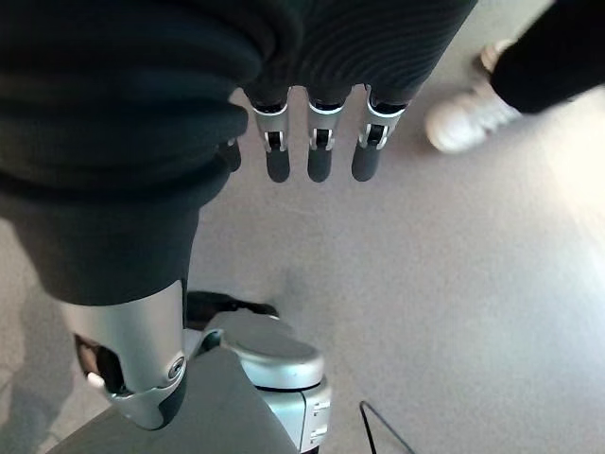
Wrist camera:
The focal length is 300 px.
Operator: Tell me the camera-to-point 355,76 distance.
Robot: approx. 8.4 cm
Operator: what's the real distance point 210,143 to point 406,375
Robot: approx. 64.3 cm
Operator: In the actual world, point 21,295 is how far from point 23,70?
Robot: approx. 67.0 cm
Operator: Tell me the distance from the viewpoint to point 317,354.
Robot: approx. 30.5 cm
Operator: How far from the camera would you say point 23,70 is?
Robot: approx. 4.4 cm
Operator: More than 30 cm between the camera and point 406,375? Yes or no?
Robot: yes
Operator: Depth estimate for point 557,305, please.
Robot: approx. 64.4 cm
